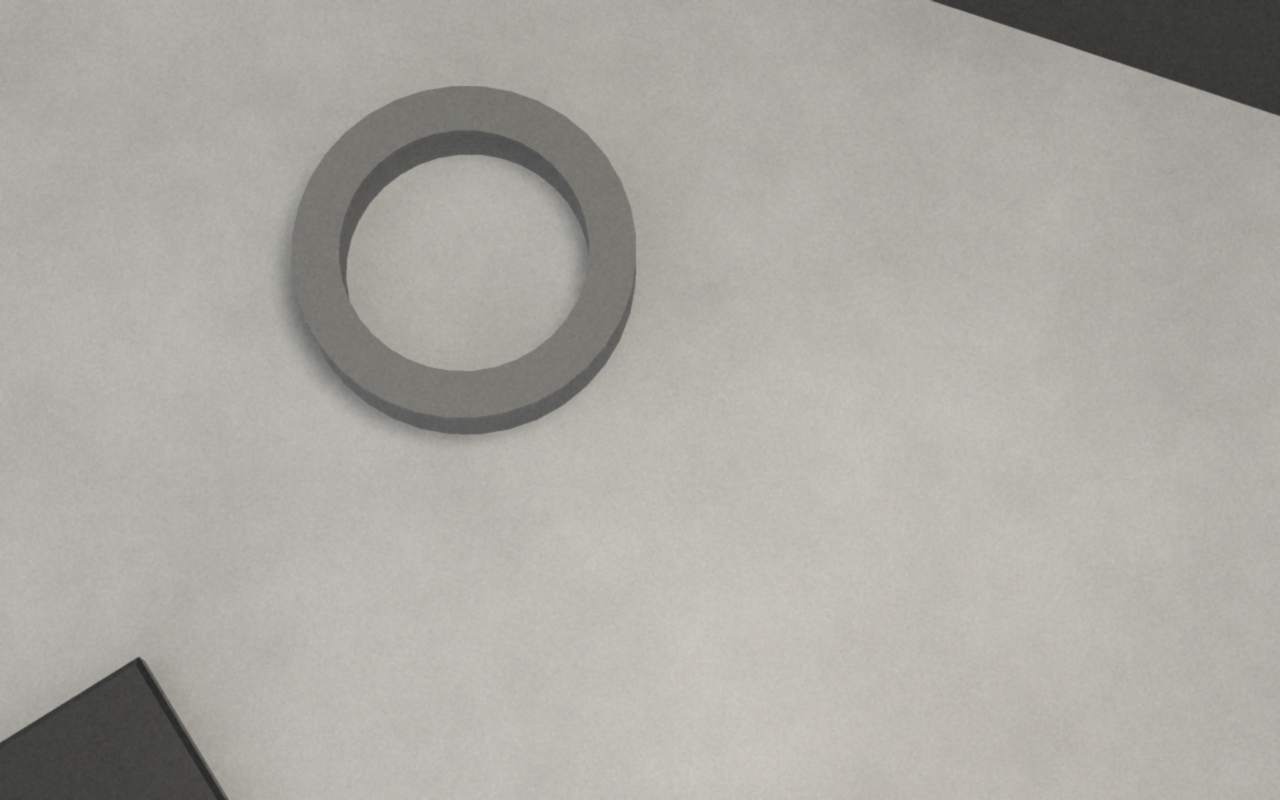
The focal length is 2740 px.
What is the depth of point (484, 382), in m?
0.822
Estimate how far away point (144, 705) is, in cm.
80.8
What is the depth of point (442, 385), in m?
0.822
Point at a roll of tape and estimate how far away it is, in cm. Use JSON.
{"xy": [425, 140], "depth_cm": 84.3}
